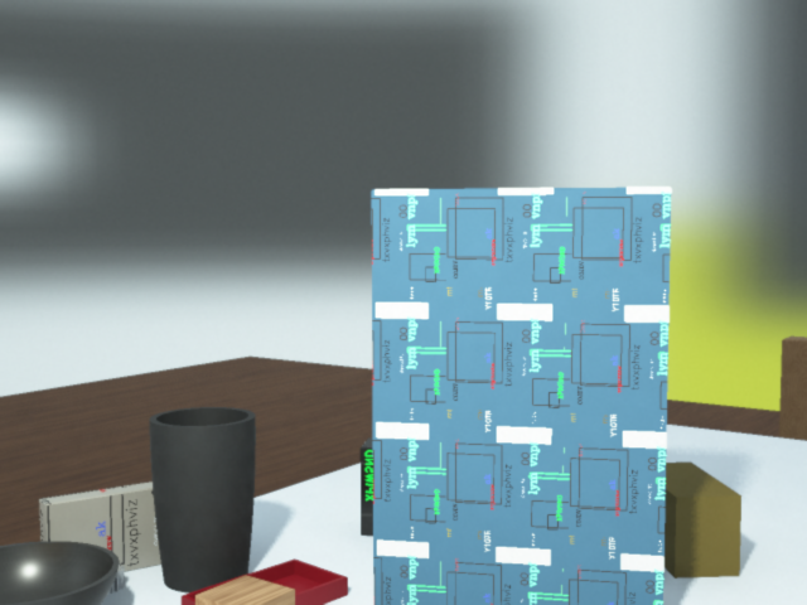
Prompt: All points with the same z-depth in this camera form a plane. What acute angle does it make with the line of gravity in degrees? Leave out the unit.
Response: 5

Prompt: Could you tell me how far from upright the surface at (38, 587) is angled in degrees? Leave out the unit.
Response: 44

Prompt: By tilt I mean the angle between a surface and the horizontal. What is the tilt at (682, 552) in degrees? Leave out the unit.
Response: 90

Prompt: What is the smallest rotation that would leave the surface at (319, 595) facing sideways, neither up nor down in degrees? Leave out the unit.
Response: 1

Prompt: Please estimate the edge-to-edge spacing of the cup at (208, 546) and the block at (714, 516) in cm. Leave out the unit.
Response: 23.8

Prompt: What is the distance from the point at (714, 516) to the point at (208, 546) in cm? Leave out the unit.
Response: 28.4

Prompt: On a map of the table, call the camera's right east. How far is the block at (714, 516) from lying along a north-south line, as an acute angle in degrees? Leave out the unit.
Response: 4

